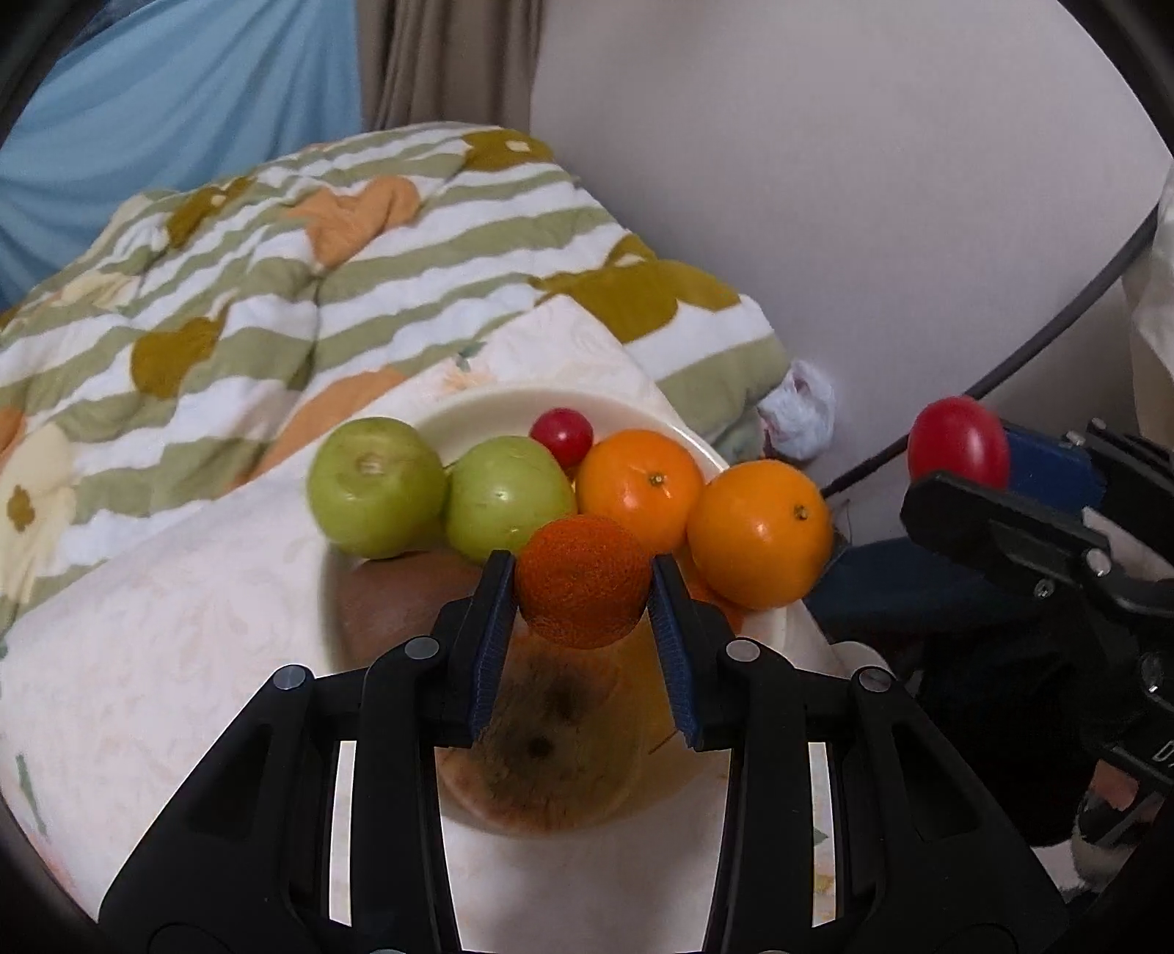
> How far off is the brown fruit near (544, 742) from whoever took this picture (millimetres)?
110
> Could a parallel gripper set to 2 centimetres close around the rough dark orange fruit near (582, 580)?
no
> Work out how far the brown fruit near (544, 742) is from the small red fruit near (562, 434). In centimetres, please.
12.8
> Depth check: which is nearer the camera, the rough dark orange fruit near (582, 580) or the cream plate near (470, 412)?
rough dark orange fruit
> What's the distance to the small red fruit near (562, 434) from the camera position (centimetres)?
20.0
